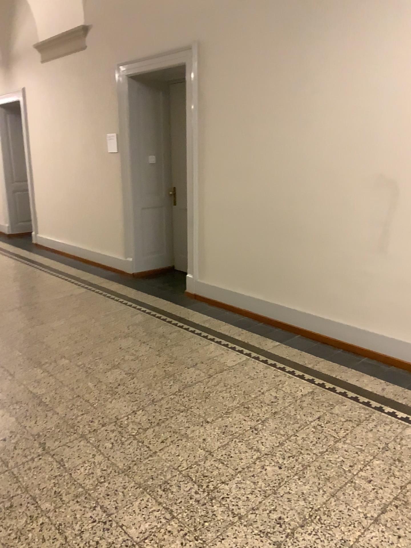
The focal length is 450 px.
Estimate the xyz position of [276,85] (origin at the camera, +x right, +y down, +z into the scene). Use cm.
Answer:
(59, -150, 373)

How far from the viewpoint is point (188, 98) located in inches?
176

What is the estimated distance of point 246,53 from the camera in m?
3.92

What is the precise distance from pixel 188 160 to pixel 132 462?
3118 mm

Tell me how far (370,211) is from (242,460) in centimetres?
200

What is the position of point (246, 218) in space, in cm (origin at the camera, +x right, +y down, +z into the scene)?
(39, -46, 422)

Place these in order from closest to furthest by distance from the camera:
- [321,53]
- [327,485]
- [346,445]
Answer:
[327,485] < [346,445] < [321,53]

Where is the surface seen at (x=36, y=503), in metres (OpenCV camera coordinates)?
(-0.75, 1.05, 2.03)

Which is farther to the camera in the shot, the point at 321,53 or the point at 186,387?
the point at 321,53

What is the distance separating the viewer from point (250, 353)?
11.7ft

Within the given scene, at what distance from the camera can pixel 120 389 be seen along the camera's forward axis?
9.87 ft

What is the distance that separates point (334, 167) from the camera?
347 centimetres

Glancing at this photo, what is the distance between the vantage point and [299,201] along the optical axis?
3.75 m

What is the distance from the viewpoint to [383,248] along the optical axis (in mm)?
3297

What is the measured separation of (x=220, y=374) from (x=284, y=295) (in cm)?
114

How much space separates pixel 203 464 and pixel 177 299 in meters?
2.60

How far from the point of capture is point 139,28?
485 cm

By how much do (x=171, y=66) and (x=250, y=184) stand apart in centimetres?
166

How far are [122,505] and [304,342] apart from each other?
212 cm

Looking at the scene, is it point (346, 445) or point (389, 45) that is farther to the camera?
point (389, 45)

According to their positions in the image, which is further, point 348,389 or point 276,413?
point 348,389

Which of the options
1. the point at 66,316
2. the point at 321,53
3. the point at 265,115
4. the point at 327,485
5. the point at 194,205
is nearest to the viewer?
the point at 327,485

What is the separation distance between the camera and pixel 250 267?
4.28 meters
